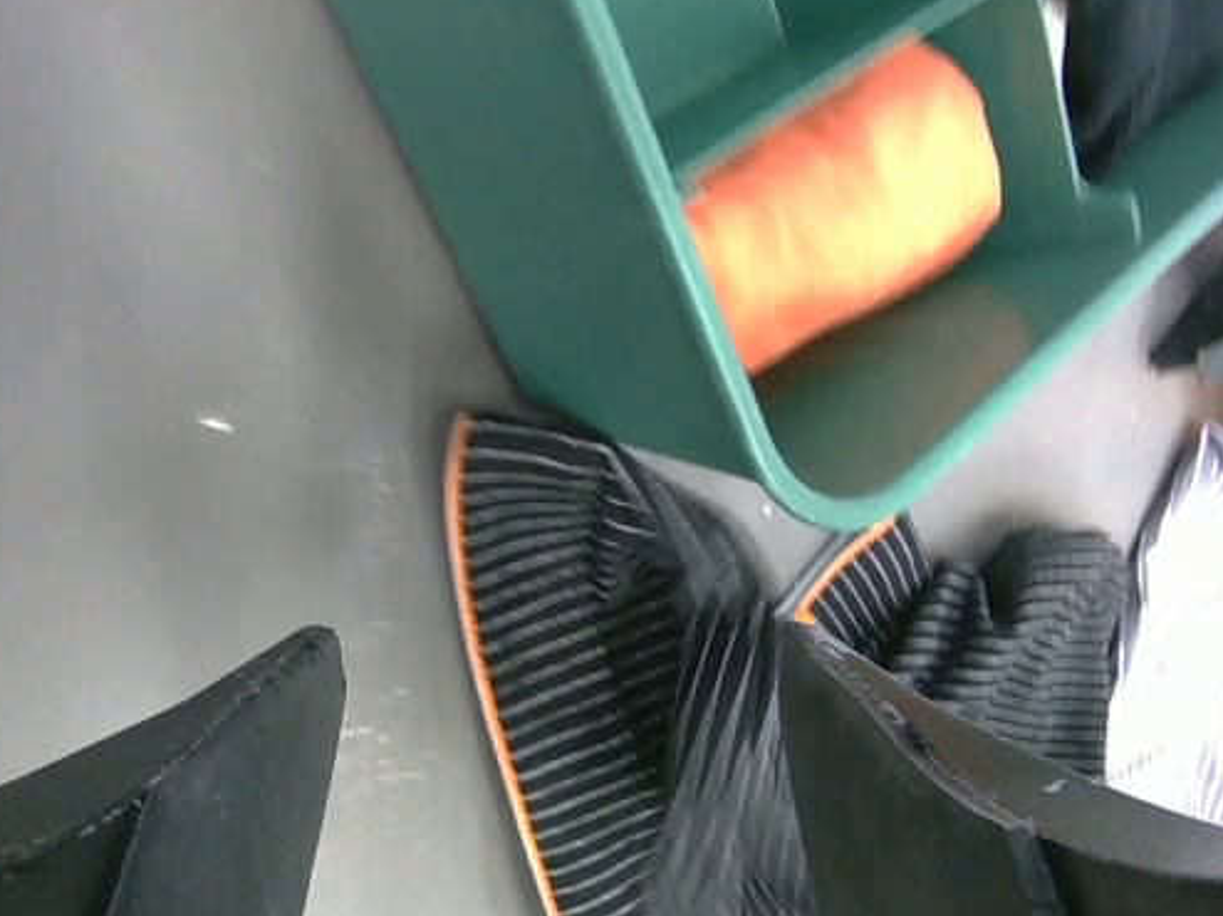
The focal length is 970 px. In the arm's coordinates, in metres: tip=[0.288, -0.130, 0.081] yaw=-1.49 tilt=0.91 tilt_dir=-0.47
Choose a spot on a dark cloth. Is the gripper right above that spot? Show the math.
Dark cloth: pixel (1167, 1)
Where the gripper would land: (382, 579)
Error right in the image ≈ 0.153 m
Error up in the image ≈ 0.123 m
Image right, in the arm's axes = (cos(yaw), sin(yaw)) = (cos(-1.49), sin(-1.49)) = (0.081, -0.997)
Image up, in the arm's axes = (-sin(yaw), cos(yaw)) = (0.997, 0.081)
Move = error right × image right + error up × image up = 0.153 × (0.081, -0.997) + 0.123 × (0.997, 0.081) = (0.135, -0.143) m
Goal = tip + move = (0.288, -0.130) + (0.135, -0.143) = (0.423, -0.273) m
Length of the move = √(0.135² + (-0.143)²) = 0.197 m
Lined up (within 0.02 m)? 0.197 ≥ 0.02, so no
